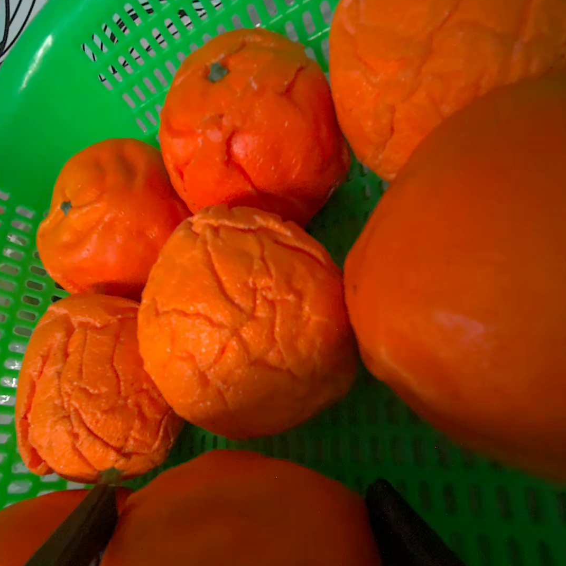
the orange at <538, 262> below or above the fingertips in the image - Above
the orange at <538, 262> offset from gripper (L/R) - Right 48 millimetres
